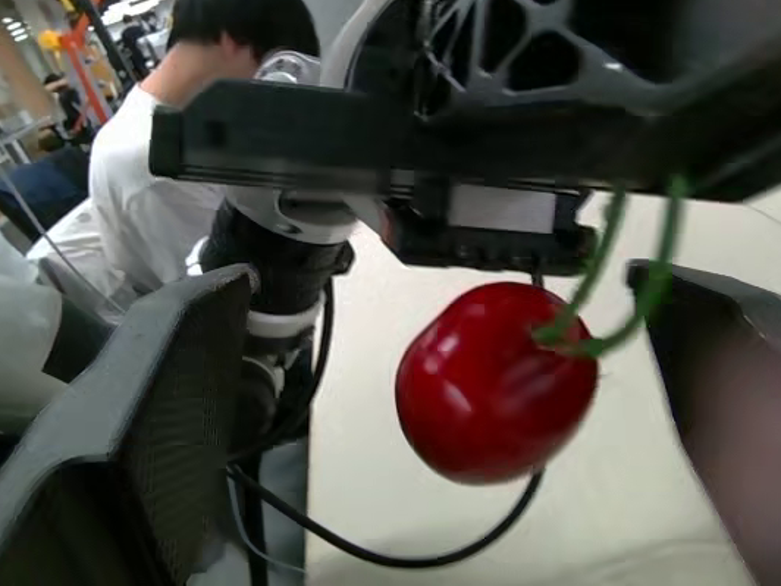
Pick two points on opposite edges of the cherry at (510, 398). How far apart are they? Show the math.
Real span ≈ 2.5 cm
Edges: (433, 321), (559, 447)
Apparent span = sqrt((559 - 433)^2 + (447 - 321)^2) = 178 px
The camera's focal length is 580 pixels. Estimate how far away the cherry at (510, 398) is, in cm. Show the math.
Distance = focal length * real span / apparent span = 580 * 2.5 / 178 = 8.1 cm
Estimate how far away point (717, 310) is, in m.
0.077
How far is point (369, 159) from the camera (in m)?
0.091
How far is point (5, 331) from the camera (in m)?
0.244
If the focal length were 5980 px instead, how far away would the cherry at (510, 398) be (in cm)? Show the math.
Distance = focal length * real span / apparent span = 5980 * 2.5 / 178 = 84.0 cm
